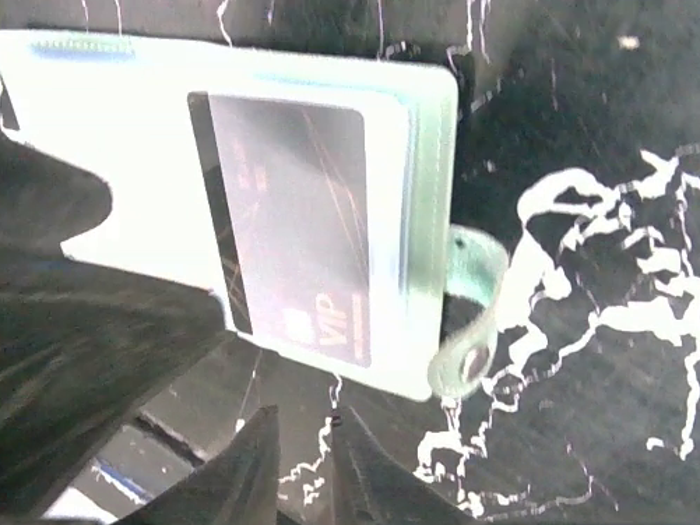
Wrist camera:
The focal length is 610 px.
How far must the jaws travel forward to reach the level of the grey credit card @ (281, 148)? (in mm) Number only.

62

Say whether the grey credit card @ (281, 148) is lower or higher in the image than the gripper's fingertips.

higher

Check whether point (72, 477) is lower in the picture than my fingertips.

yes

